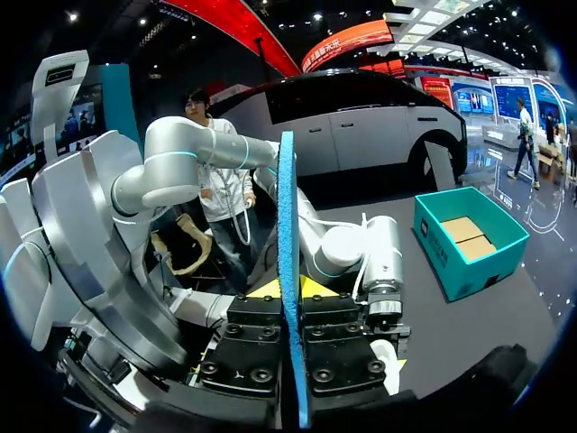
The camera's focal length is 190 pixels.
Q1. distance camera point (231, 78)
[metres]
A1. Looks like 4.355 m.

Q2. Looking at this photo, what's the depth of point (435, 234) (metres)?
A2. 0.437 m or so.

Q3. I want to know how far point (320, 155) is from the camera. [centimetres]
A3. Estimated at 254.1 cm.

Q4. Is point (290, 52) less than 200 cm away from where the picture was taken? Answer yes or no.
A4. no

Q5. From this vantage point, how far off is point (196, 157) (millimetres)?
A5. Close to 365 mm.

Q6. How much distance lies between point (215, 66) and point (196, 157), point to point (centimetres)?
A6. Straight line: 588.3 cm.

